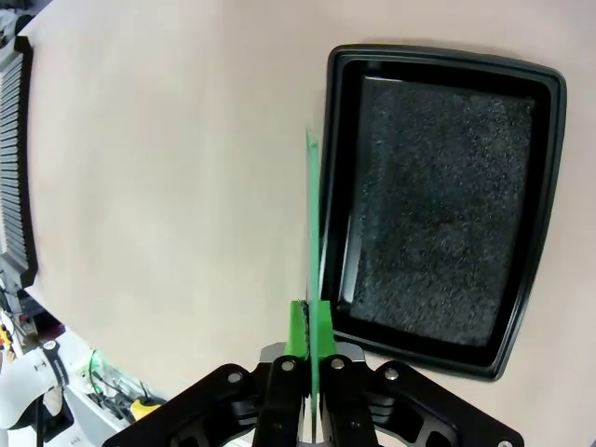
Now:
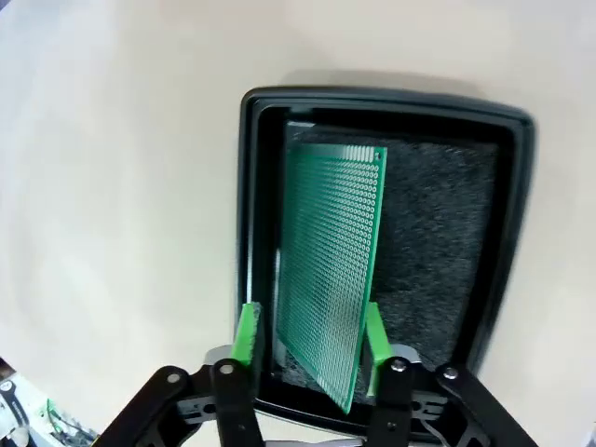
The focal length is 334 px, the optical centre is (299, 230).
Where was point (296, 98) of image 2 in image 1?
[374, 54]
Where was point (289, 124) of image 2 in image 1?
[365, 78]
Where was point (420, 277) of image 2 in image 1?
[476, 209]
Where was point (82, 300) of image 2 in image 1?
[152, 245]
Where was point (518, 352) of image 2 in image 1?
[558, 293]
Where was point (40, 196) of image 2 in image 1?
[116, 149]
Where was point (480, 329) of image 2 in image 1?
[526, 257]
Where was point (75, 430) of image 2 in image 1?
[115, 392]
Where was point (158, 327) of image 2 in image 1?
[229, 265]
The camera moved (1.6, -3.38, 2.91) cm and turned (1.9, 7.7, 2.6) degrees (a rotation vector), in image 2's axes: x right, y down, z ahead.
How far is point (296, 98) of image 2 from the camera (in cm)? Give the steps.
In image 1: (374, 54)
Lens distortion: too large to triangulate
Depth ~ 14.2 cm
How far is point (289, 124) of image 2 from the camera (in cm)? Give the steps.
In image 1: (365, 78)
Lens distortion: too large to triangulate
Depth ~ 16.9 cm
